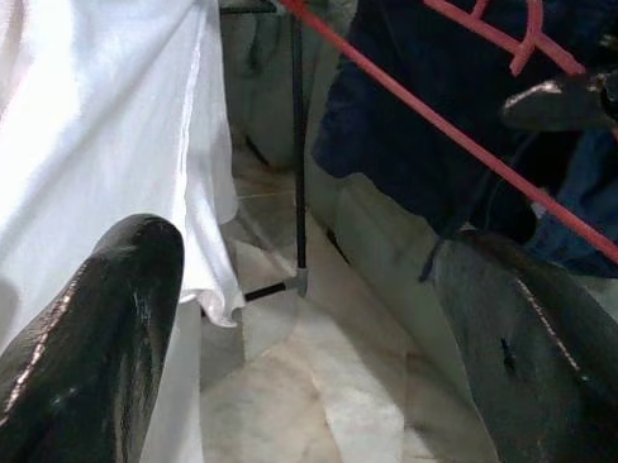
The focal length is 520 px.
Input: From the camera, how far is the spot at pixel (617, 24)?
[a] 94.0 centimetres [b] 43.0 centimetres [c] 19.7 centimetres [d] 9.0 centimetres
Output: [b]
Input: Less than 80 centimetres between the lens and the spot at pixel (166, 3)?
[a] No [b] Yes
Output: [b]
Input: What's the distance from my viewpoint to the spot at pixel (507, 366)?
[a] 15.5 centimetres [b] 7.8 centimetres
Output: [b]
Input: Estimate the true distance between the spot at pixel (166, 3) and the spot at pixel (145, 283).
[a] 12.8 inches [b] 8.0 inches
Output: [a]
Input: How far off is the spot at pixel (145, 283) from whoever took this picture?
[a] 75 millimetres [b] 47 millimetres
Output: [a]
